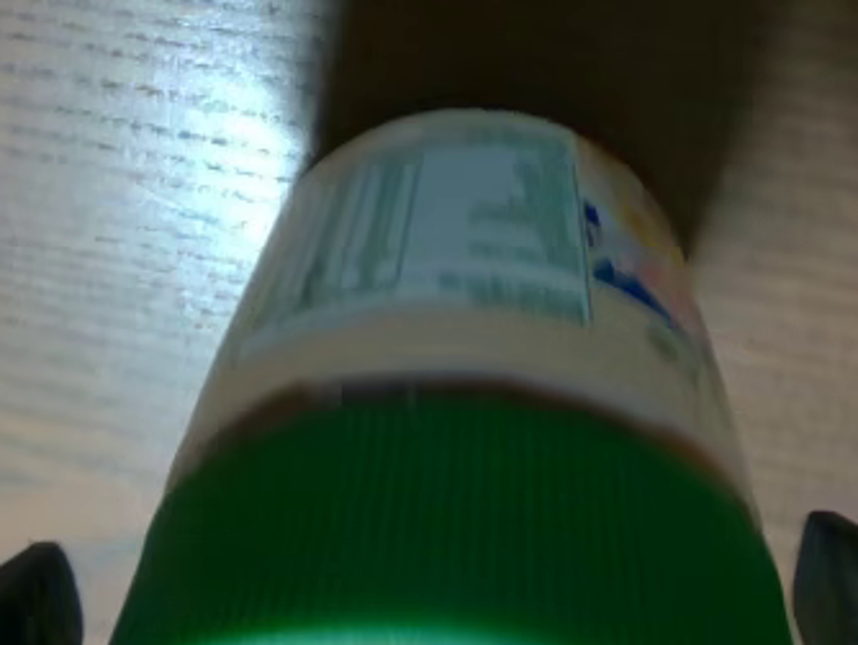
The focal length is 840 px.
What about the Knorr container located at (455,579), within 20 millimeters of the jaw tips? Answer yes or no. Answer: No
